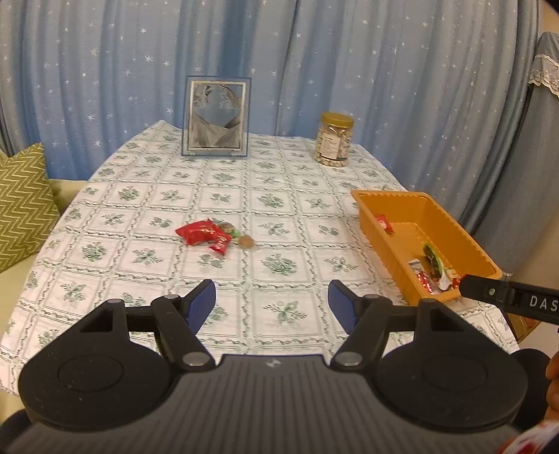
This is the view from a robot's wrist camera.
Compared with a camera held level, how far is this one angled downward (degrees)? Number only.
38
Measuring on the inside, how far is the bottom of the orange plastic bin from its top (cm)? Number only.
6.6
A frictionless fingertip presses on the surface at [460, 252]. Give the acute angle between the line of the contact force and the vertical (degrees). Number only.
77
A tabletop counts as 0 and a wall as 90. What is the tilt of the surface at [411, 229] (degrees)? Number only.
3
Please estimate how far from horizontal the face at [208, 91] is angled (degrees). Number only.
67
